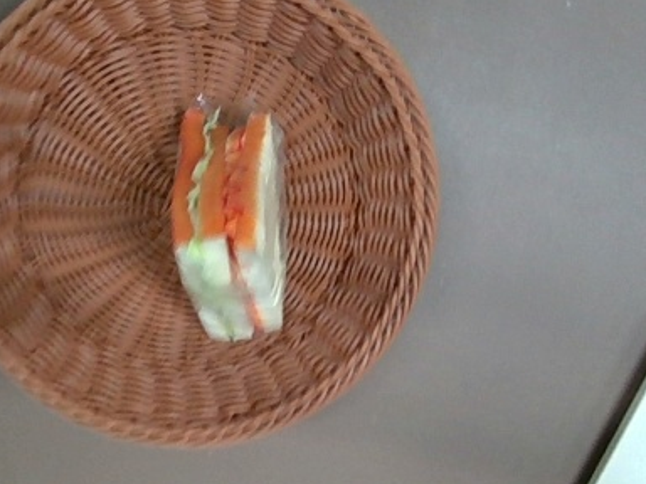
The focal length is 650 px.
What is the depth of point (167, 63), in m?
0.385
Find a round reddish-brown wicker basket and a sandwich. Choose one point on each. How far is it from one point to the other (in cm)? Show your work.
Round reddish-brown wicker basket: pixel (54, 153), depth ≈ 39.5 cm
Sandwich: pixel (226, 190), depth ≈ 32.9 cm
Difference across the image ≈ 11.0 cm
Depth difference = 39.5 − 32.9 = 6.6 cm
Total distance = √(difference across the image² + depth difference²) = √(11.0² + 6.6²) = 12.8 cm
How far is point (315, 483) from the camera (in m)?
0.500
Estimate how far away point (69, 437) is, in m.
0.467
